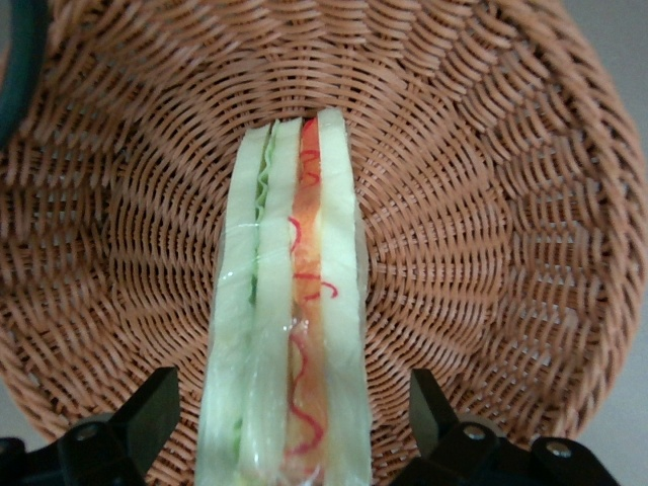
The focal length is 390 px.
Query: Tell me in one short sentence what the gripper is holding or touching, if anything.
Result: The gripper is open and doesn't appear to be holding anything.
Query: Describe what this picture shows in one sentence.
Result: A sandwich in clear wrapping lies in a round brown wicker basket, with the two black jaws of a gripper at the bottom edge of the view.
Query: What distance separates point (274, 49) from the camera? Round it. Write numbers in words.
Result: seven inches
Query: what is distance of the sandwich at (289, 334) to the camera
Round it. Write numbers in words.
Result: five inches
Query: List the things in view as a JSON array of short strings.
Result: ["wicker basket", "wrapped sandwich", "black gripper jaws", "dark green curved object at the upper left edge", "grey surface"]
